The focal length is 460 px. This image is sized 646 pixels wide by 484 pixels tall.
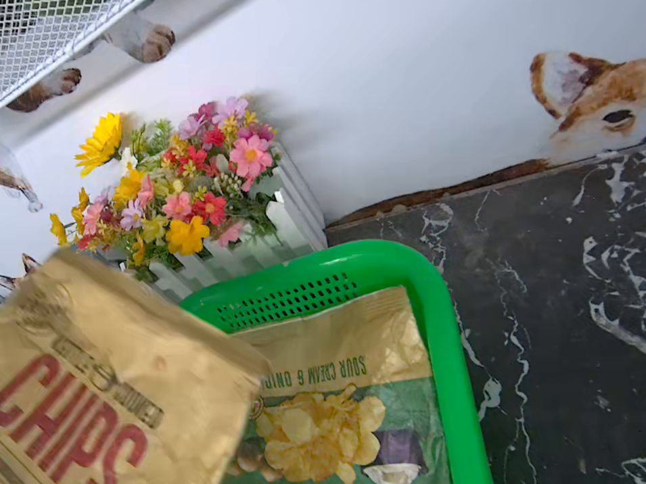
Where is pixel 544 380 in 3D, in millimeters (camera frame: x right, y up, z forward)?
(151, -95, 384)

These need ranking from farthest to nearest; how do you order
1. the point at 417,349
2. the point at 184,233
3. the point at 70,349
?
the point at 184,233 → the point at 417,349 → the point at 70,349

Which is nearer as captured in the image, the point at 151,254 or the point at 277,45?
the point at 277,45

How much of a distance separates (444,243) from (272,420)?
0.746 feet

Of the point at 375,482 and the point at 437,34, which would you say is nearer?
the point at 375,482

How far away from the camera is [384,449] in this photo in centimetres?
34.4

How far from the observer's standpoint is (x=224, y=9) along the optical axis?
393 mm

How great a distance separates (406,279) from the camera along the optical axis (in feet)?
1.194

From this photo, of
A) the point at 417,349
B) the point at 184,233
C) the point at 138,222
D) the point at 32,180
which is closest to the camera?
the point at 417,349

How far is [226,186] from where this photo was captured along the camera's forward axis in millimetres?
417

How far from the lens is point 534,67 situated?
0.449 m

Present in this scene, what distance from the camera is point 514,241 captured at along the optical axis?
1.506 feet

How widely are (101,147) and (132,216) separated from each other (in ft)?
0.300

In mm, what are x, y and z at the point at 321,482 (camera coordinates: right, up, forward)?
(-4, -179, 368)

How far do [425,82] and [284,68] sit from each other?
0.126 m

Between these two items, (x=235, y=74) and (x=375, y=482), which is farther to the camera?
(x=235, y=74)

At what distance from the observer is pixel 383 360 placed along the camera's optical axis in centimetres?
35.3

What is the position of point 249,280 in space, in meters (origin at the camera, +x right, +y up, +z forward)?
(-0.069, -0.034, 0.417)

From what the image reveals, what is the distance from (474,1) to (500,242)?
0.616ft

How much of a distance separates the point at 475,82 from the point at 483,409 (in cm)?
25.7

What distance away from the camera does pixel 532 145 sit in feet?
1.657

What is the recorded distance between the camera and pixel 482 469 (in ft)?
0.901

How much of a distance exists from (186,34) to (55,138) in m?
0.218
